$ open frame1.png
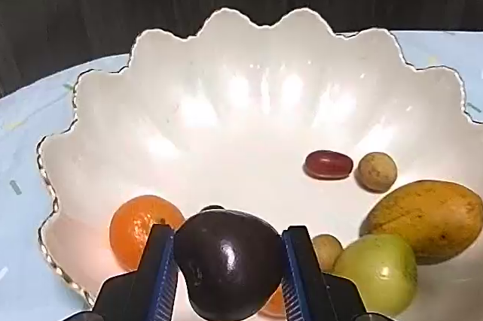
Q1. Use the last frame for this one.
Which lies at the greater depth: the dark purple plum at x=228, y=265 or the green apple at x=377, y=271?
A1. green apple

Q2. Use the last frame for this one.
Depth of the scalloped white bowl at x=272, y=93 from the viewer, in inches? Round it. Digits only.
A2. 14

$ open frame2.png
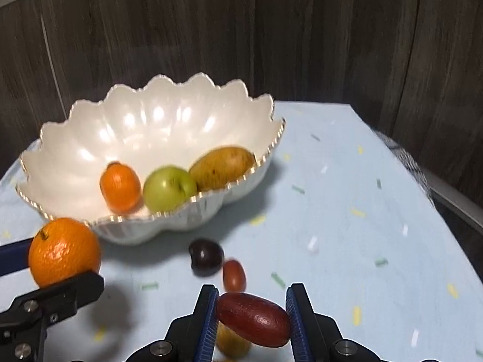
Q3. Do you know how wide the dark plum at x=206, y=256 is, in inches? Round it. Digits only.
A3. 1

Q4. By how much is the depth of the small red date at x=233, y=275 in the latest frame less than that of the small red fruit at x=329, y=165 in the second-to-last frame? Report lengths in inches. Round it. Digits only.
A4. 4

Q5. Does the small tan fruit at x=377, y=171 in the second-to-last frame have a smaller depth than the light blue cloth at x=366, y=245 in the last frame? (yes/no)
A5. no

